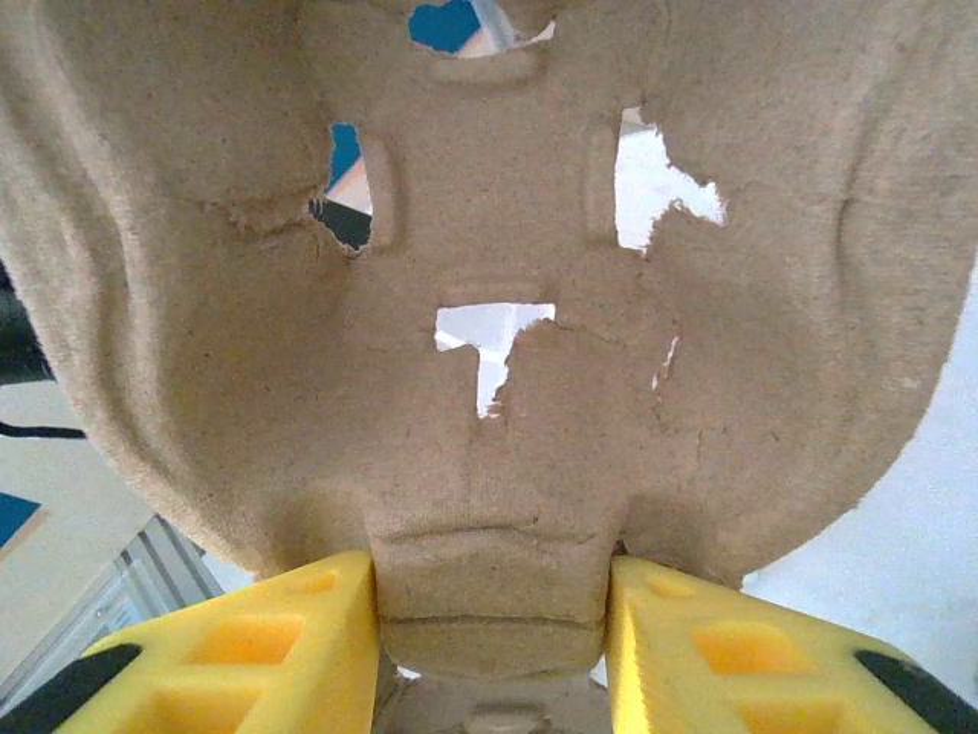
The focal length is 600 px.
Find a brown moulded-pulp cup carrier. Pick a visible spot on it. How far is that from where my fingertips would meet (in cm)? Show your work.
Where the fingertips would meet: at (494, 581), depth ~ 9.4 cm
Brown moulded-pulp cup carrier: at (734, 383), depth ~ 8.7 cm
Forward = object depth - fingertip depth = 8.7 - 9.4 = -0.7 cm
Right of the fingertips ~ 3.5 cm
Down from the fingertips ~ -3.1 cm
Distance = sqrt(forward**2 + right**2 + down**2) = sqrt((-0.7)**2 + 3.5**2 + (-3.1)**2) = 4.7 cm
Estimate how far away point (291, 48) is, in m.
0.087
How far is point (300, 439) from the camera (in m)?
0.092
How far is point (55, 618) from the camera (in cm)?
70.4
